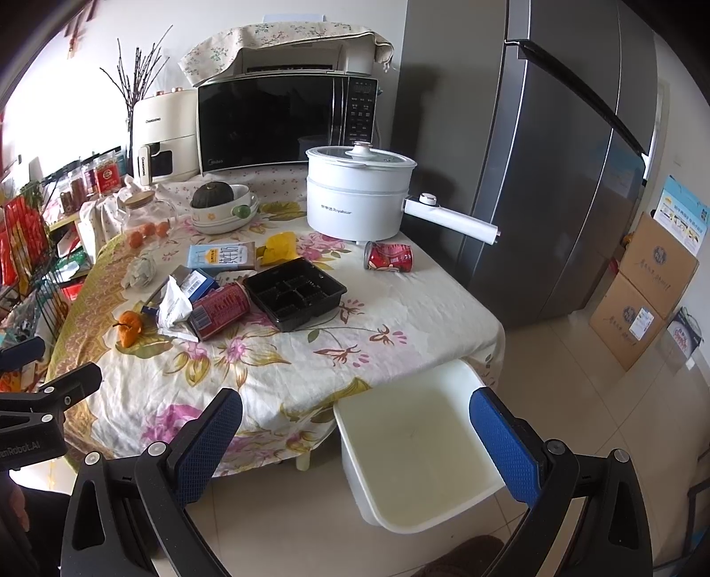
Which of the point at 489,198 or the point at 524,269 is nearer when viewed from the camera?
the point at 489,198

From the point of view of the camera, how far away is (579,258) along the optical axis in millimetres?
693

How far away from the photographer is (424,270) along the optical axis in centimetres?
50.6

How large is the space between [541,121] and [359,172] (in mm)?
402

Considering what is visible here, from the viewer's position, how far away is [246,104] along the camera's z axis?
0.470 metres

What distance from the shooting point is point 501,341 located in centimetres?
41.0

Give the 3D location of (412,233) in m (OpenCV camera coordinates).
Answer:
(0.177, -0.252, 0.834)

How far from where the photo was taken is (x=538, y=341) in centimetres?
82.2

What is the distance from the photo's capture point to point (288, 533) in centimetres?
38.5

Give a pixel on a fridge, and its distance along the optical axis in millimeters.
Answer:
(555,156), 412 millimeters

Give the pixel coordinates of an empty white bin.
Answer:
(417, 448)

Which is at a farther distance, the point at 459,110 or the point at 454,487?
the point at 459,110

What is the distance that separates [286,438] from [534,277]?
746 millimetres

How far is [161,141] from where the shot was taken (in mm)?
500

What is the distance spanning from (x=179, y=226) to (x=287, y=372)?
0.551 meters

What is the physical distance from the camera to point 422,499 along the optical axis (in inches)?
15.11

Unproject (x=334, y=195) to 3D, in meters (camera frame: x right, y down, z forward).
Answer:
(-0.042, -0.221, 0.485)

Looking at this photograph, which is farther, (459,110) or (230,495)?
(459,110)

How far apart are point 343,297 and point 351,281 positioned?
0.149 ft
